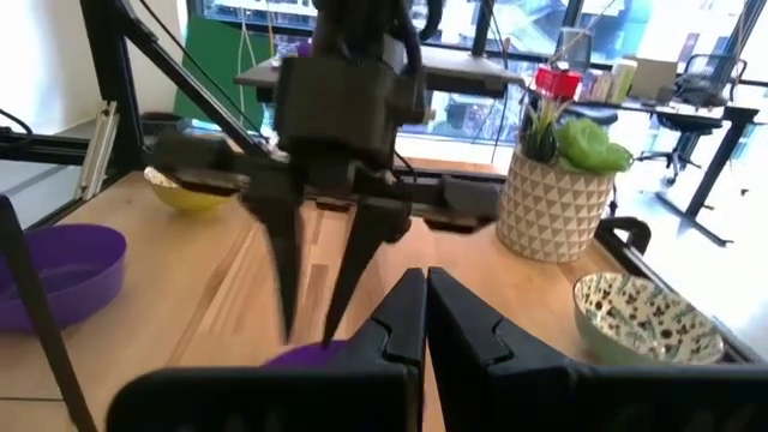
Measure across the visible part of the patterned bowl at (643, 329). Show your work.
True size ≈ 12.4 cm
Opposite edges: (576, 319), (708, 319)
Size in the image = 708 - 576 = 132 px
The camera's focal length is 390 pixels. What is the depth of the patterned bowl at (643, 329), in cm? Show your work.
Depth = focal length * true size / size in the image = 390 * 12.4 / 132 = 36.6 cm
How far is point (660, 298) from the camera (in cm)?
39.1
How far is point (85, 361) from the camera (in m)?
0.31
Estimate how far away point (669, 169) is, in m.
3.56
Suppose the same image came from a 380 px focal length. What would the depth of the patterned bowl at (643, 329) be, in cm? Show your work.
Depth = focal length * true size / size in the image = 380 * 12.4 / 132 = 35.7 cm
